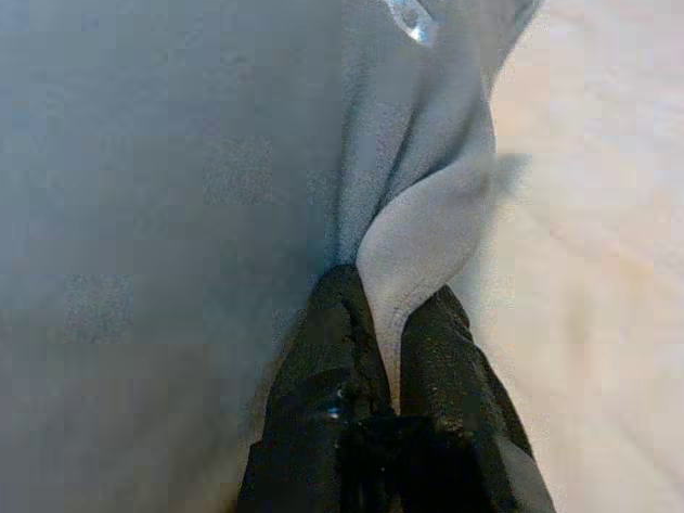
Measured from the camera, the point at column 362, row 313 is 75 millimeters away.
The point at column 160, row 23 has a depth from the camera of 76 millimeters.
The point at column 268, row 133 appears at a camera distance of 86 millimeters.
